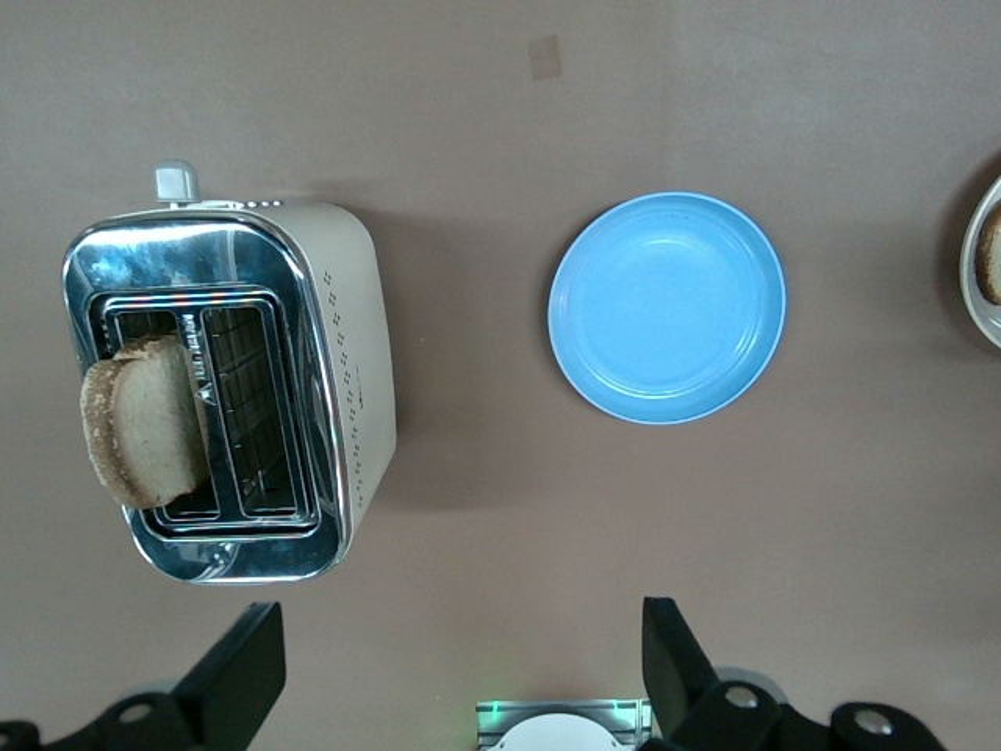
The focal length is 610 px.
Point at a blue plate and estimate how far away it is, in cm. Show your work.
Position in the image: (668, 290)
Edges: (549, 308), (784, 308)
Size in pixels = 784 - 549 = 235 px
Real size ≈ 19.8 cm
Distance = focal length * real size / size in pixels = 610 * 19.8 / 235 = 51.4 cm
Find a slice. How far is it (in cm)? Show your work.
Position in the image: (136, 406)
Edges: (126, 345), (156, 506)
Size in pixels = sqrt((156 - 126)^2 + (506 - 345)^2) = 164 px
Real size ≈ 9.7 cm
Distance = focal length * real size / size in pixels = 610 * 9.7 / 164 = 36.1 cm
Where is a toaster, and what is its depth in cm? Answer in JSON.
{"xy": [266, 288], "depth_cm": 34.7}
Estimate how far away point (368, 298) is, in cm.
46.7
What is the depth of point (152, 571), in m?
0.626
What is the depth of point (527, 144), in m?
0.493
